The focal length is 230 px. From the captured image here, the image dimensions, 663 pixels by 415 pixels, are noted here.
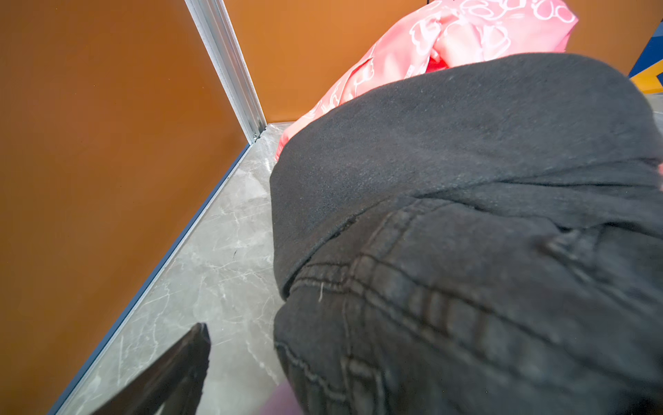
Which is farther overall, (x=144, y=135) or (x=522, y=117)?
(x=144, y=135)

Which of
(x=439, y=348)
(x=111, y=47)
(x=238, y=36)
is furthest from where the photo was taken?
(x=238, y=36)

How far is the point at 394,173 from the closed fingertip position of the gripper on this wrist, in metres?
0.10

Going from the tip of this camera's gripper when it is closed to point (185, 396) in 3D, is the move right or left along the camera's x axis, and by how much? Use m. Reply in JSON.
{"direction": "left", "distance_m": 0.047}

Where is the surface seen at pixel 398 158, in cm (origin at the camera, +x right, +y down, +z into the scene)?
(4.9, -2.8, 15.5)

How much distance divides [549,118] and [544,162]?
31mm

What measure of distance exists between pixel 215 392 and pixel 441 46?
32.6 cm

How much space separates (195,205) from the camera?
396 millimetres

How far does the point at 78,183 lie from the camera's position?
0.25m

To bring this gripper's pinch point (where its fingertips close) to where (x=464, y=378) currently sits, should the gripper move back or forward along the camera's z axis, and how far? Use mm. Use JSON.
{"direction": "back", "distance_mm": 38}

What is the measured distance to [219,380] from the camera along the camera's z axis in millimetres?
185

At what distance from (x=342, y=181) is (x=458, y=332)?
4.67 inches

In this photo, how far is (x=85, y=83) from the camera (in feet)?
0.83

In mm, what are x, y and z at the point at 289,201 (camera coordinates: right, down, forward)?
(-32, -2, 202)

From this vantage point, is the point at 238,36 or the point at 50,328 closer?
the point at 50,328

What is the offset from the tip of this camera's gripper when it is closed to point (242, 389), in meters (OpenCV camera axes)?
(-0.063, 0.083, 0.084)

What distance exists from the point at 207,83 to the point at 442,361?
0.48 meters

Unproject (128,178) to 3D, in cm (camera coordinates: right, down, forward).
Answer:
(-25.1, -2.9, 29.6)

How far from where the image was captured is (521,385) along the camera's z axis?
0.05 metres

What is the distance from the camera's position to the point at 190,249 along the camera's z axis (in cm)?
28.7

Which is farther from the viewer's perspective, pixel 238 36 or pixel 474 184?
pixel 238 36

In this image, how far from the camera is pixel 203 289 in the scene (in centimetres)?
24.5

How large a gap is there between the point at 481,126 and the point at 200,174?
0.41 metres

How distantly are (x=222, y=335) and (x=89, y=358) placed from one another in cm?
18.2

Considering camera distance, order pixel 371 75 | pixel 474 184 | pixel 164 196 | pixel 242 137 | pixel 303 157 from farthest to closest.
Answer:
pixel 242 137
pixel 164 196
pixel 371 75
pixel 303 157
pixel 474 184

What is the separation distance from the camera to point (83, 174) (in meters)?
0.25

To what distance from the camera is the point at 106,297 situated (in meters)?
0.28
